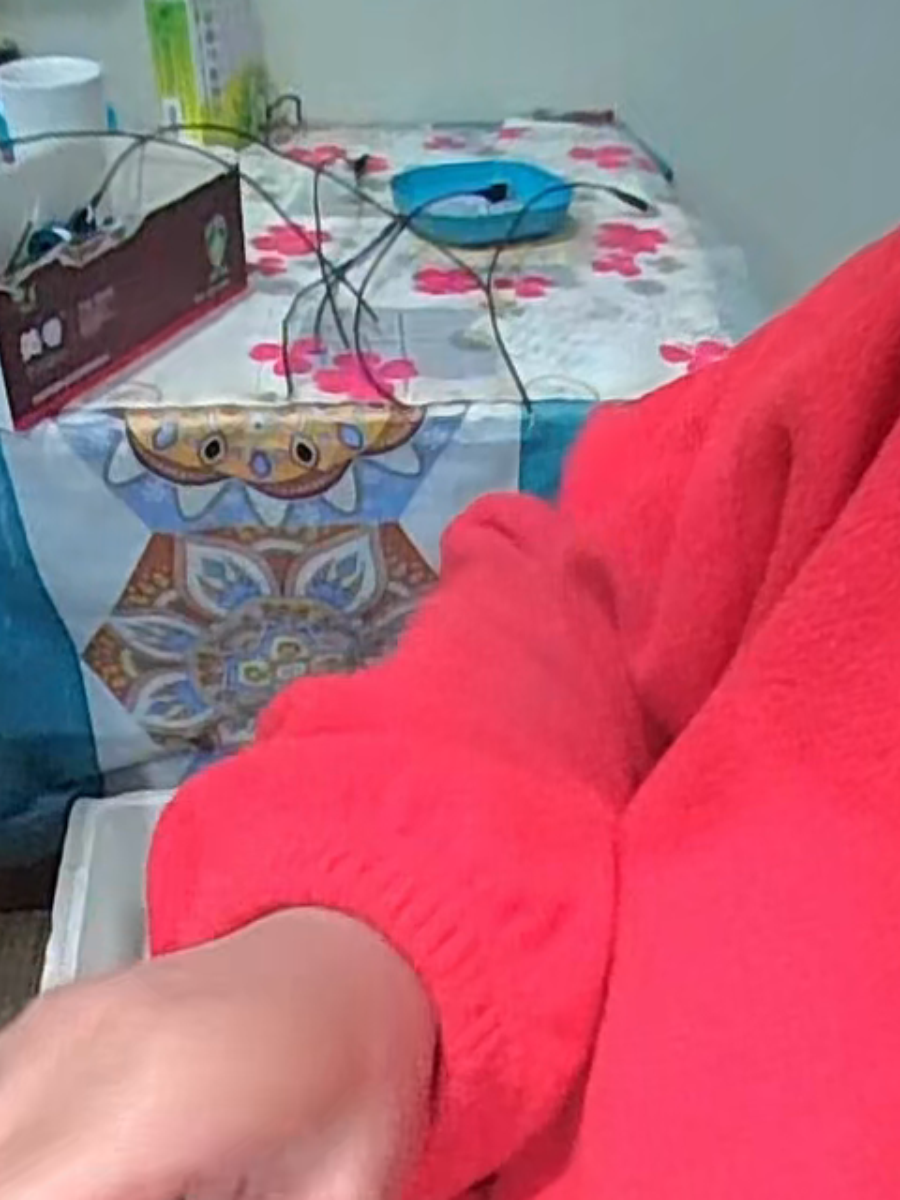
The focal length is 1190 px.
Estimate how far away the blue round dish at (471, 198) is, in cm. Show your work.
Edges: (393, 203), (572, 203)
Physical size ≈ 15.5 cm
Size in pixels = 572 - 393 = 179 px
Depth = focal length × physical size / size in pixels = 1190 × 15.5 / 179 = 103.0 cm
